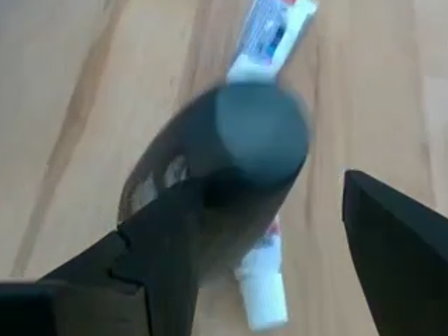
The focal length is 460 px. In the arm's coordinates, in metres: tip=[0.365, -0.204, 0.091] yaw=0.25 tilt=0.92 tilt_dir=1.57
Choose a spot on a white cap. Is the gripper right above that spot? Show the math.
White cap: at (261, 284)
Where the gripper would land: (270, 187)
Gap right in the image ≈ 0.025 m
Gap up in the image ≈ -0.011 m
Image right, in the arm's axes = (cos(yaw), sin(yaw)) = (cos(0.25), sin(0.25)) = (0.969, 0.247)
Image up, in the arm's axes = (-sin(yaw), cos(yaw)) = (-0.247, 0.969)
Move = gap right · image right + gap up · image up = 0.025 · (0.969, 0.247) + (-0.011) · (-0.247, 0.969) = (0.027, -0.004) m
Target = tip + move = (0.365, -0.204) + (0.027, -0.004) = (0.392, -0.208) m
Length of the move = √(0.027² + (-0.004)²) = 0.027 m
Lined up (within 0.02 m)? 0.027 ≥ 0.02, so no
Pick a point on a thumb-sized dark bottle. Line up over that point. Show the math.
Thumb-sized dark bottle: at (233, 143)
Where the gripper would land: (270, 187)
Gap right in the image ≈ -0.014 m
Gap up in the image ≈ 0.002 m
Image right, in the arm's axes = (cos(yaw), sin(yaw)) = (cos(0.25), sin(0.25)) = (0.969, 0.247)
Image up, in the arm's axes = (-sin(yaw), cos(yaw)) = (-0.247, 0.969)
Move = gap right · image right + gap up · image up = -0.014 · (0.969, 0.247) + 0.002 · (-0.247, 0.969) = (-0.014, -0.002) m
Target = tip + move = (0.365, -0.204) + (-0.014, -0.002) = (0.351, -0.206) m
Length of the move = √((-0.014)² + (-0.002)²) = 0.014 m
Lined up already (within 0.02 m)? 0.014 < 0.02, so yes
